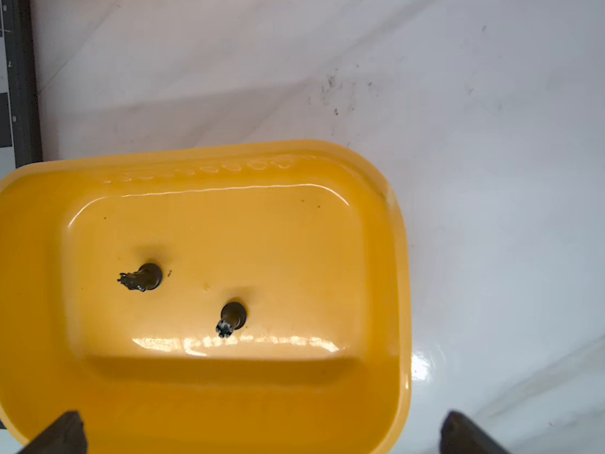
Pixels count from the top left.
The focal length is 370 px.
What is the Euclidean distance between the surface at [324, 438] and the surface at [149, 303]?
14.4 centimetres.
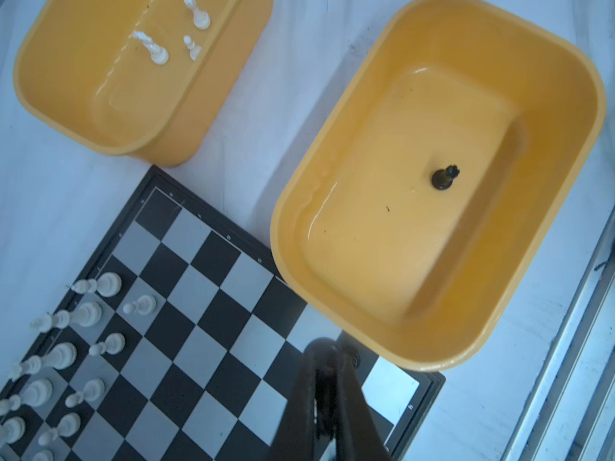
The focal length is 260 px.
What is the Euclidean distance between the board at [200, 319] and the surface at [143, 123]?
20.6 centimetres.
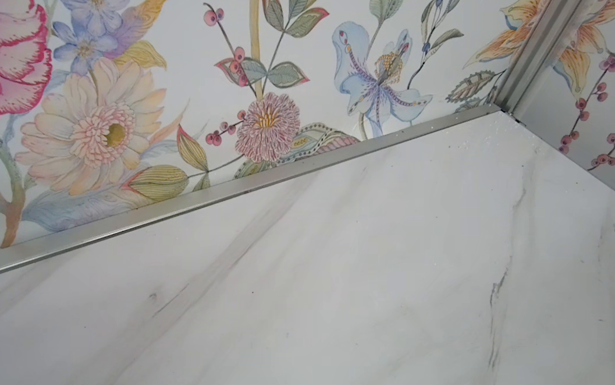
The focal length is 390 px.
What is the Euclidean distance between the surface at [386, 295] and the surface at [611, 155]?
48.6 centimetres.
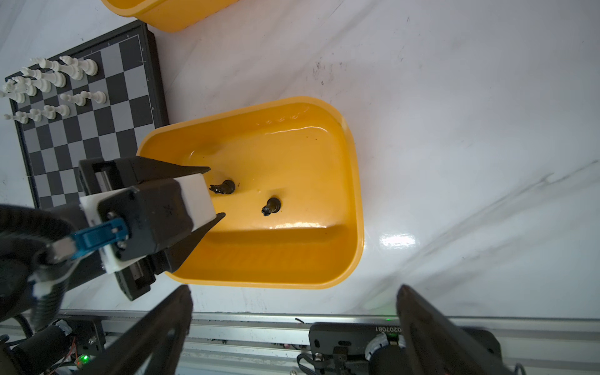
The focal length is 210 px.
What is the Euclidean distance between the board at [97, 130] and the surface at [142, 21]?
16.1 centimetres.
